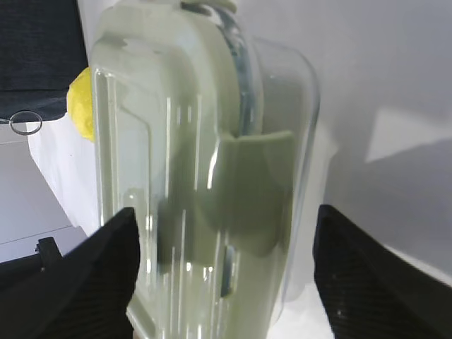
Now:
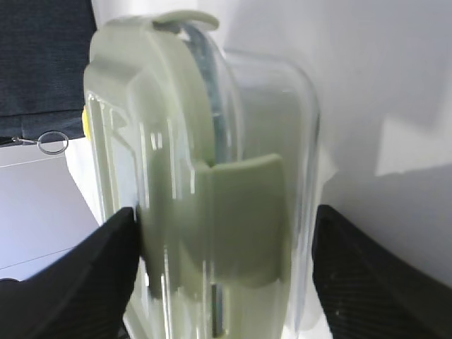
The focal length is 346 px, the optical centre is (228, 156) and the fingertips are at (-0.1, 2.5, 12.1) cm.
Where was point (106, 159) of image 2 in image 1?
[109, 136]
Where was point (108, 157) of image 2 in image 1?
[111, 134]
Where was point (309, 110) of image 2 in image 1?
[311, 96]
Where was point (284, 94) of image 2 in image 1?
[291, 80]
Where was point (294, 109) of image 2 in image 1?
[296, 96]
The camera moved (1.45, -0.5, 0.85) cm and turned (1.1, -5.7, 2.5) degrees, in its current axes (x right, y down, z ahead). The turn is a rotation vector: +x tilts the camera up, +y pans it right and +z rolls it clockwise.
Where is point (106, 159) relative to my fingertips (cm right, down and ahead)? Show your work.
Same point in image 1: (109, 136)
Lens distortion: small
Corrected for the turn = (109, 136) rotated by (-1.1, 5.7, -2.5) degrees = (146, 147)
Parallax in x = 146 - 106 = 40 px
Pixels from centre = 146 - 228 = -82 px
Depth = (focal length * move right - pixels from centre * move ahead) / parallax = (346 * 1.45 - (-82) * 0.85) / 40 = (501.7 - (-69.7)) / 40 = 571.4 / 40 = 14.3 cm
Right of the camera = (x - centre x) * depth / focal length = (106 - 228) * 14.3 / 346 = -5.0 cm
Down from the camera = (y - centre y) * depth / focal length = (159 - 156) * 14.3 / 346 = 0.1 cm
From the fingertips = (right, down, depth) - fingertips = (-5.0, 0.1, 14.3) - (-0.1, 2.5, 12.1) = (-4.9, -2.4, 2.2) cm
Between the fingers? no
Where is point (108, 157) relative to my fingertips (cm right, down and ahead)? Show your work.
Same point in image 1: (111, 134)
Lens distortion: small
Corrected for the turn = (111, 134) rotated by (-1.1, 5.7, -2.5) degrees = (148, 145)
Parallax in x = 148 - 108 = 40 px
Pixels from centre = 148 - 228 = -80 px
Depth = (focal length * move right - pixels from centre * move ahead) / parallax = (346 * 1.45 - (-80) * 0.85) / 40 = (501.7 - (-68)) / 40 = 569.7 / 40 = 14.2 cm
Right of the camera = (x - centre x) * depth / focal length = (108 - 228) * 14.2 / 346 = -4.9 cm
Down from the camera = (y - centre y) * depth / focal length = (157 - 156) * 14.2 / 346 = 0.0 cm
From the fingertips = (right, down, depth) - fingertips = (-4.9, 0.0, 14.2) - (-0.1, 2.5, 12.1) = (-4.8, -2.5, 2.1) cm
Between the fingers? no
